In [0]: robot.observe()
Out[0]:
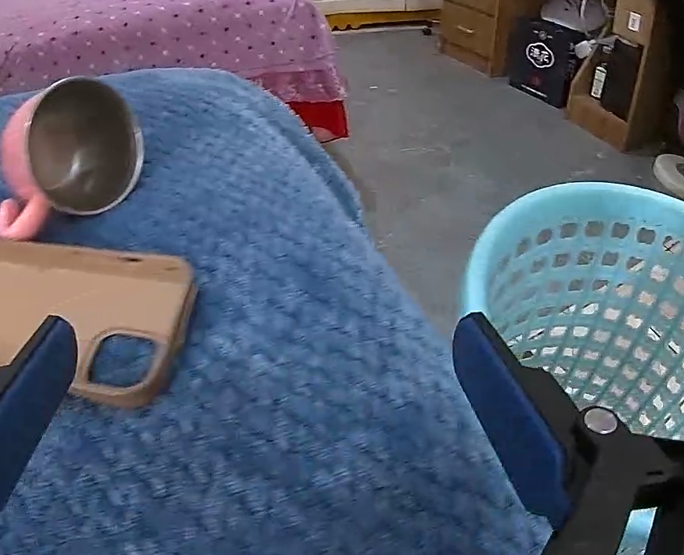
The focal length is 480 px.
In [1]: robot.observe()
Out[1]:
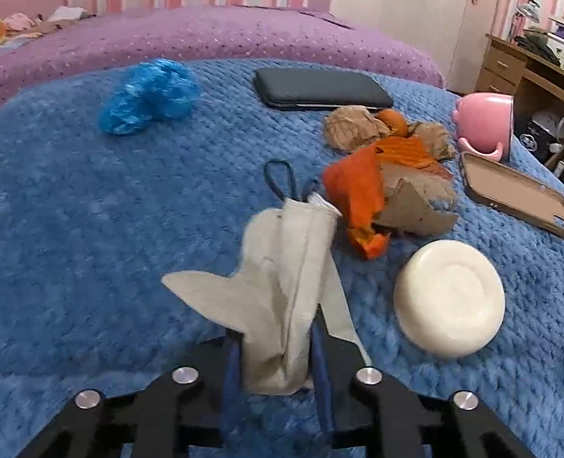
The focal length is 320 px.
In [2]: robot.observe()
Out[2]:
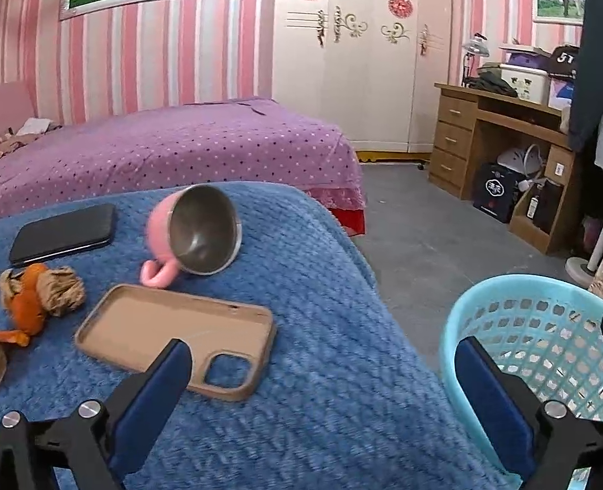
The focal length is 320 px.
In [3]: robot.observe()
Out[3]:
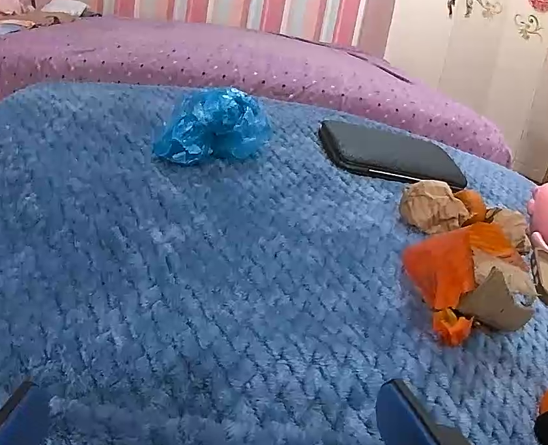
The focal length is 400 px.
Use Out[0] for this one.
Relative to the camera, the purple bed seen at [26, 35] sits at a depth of 717 mm.
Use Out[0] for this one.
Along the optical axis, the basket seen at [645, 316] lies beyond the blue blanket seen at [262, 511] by 192 mm.
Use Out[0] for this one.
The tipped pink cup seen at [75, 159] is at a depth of 272 mm.
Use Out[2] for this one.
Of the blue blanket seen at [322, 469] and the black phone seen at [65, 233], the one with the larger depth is the black phone.
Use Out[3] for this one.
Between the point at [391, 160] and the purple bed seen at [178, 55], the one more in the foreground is the point at [391, 160].
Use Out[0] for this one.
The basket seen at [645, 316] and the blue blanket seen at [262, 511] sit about 332 mm from each other.
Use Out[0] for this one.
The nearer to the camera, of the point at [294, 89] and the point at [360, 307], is the point at [360, 307].
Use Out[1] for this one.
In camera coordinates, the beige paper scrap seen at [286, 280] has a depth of 116 mm.
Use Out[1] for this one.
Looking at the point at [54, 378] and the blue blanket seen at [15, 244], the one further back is the blue blanket seen at [15, 244].
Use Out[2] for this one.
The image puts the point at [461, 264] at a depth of 1270 mm.
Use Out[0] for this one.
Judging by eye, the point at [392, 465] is 159 mm from the camera.
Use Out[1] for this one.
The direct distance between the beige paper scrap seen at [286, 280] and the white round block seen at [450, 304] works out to 79 mm.
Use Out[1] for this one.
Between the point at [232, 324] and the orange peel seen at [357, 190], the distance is 87 mm.
